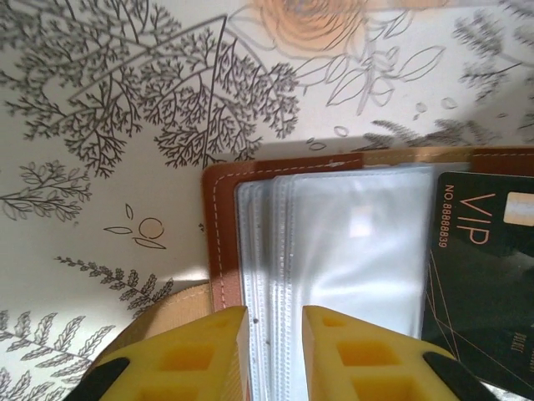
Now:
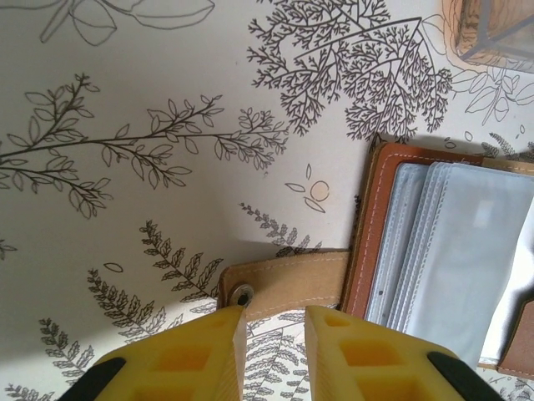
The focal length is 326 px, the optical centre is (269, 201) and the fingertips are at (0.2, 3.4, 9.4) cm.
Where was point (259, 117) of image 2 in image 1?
[46, 169]
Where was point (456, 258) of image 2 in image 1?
[336, 273]
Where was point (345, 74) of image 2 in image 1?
[141, 102]
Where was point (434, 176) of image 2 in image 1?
[276, 193]
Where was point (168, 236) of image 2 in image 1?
out of view
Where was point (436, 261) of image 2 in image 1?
[308, 281]
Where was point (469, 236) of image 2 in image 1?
[347, 248]
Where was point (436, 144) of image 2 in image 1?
[294, 150]
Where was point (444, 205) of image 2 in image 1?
[296, 222]
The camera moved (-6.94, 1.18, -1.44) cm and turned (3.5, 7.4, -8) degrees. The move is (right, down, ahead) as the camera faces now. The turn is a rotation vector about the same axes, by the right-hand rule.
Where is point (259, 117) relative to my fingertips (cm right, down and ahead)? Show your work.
Match in image 1: (46, 169)
Lens distortion: small
Without the rotation = (46, 169) rotated by (-3.5, -7.4, 8) degrees = (-14, 150)
Parallax in x = -14 - 259 = -273 px
Pixels from centre = -14 - 269 = -283 px
Depth = (focal length * move right - pixels from centre * move ahead) / parallax = (326 * (-6.94) - (-283) * (-1.44)) / (-273) = (-2262.44 - 407.52) / (-273) = -2669.96 / (-273) = 9.8 cm
Right of the camera = (x - centre x) * depth / focal length = (259 - 269) * 9.8 / 326 = -0.3 cm
Down from the camera = (y - centre y) * depth / focal length = (117 - 201) * 9.8 / 326 = -2.5 cm
Offset = (right, down, depth) - fingertips = (-0.3, -2.5, 9.8) - (0.2, 3.4, 9.4) = (-0.5, -5.9, 0.4) cm
Is that point where the fingertips would close? no
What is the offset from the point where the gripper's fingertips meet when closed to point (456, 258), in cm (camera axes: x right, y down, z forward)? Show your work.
Match in image 1: (336, 273)
Lens distortion: small
Without the rotation = (336, 273) rotated by (-3.5, -7.4, 8) degrees = (282, 299)
Parallax in x = 282 - 456 = -174 px
Pixels from centre = 282 - 269 = 13 px
Depth = (focal length * move right - pixels from centre * move ahead) / parallax = (326 * (-6.94) - 13 * (-1.44)) / (-174) = (-2262.44 - (-18.72)) / (-174) = -2243.72 / (-174) = 12.9 cm
Right of the camera = (x - centre x) * depth / focal length = (456 - 269) * 12.9 / 326 = 7.4 cm
Down from the camera = (y - centre y) * depth / focal length = (258 - 201) * 12.9 / 326 = 2.3 cm
Offset = (right, down, depth) - fingertips = (7.4, 2.3, 12.9) - (0.2, 3.4, 9.4) = (7.2, -1.1, 3.5) cm
Is that point where the fingertips would close? no
